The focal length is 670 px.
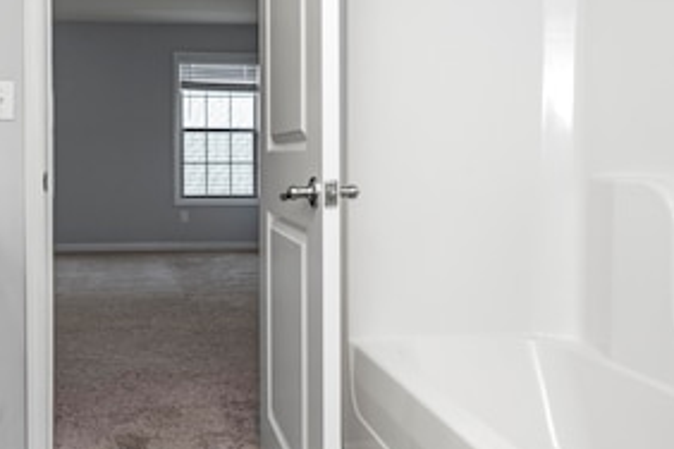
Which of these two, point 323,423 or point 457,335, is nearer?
point 323,423

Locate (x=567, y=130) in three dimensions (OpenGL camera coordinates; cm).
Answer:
(68, 30, -220)

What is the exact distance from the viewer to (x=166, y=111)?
7.07m

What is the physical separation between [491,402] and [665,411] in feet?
1.43

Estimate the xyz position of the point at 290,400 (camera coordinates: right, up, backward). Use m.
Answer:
(-0.13, -0.42, -1.71)

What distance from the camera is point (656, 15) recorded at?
1896 mm

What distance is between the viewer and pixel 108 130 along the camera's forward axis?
22.6 feet

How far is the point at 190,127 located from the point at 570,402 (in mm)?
5855

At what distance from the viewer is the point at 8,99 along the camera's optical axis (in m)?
1.82

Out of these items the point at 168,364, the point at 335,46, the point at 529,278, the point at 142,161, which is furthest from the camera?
the point at 142,161

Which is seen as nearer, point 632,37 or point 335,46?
point 335,46

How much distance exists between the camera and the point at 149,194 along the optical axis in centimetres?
711

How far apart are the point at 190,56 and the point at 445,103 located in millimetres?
5485

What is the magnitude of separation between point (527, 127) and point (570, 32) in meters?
0.31

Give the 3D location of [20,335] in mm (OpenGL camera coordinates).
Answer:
(-948, -333, -1916)

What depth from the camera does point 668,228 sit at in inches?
73.7

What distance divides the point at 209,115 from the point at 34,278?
5598 millimetres

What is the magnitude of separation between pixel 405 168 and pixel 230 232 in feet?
18.0

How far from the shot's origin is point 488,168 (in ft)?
7.13

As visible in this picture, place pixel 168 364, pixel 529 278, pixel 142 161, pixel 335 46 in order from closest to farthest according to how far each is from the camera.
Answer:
1. pixel 335 46
2. pixel 529 278
3. pixel 168 364
4. pixel 142 161

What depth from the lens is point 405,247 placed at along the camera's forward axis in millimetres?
2134

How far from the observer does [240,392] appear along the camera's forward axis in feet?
8.83

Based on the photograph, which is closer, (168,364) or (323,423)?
(323,423)
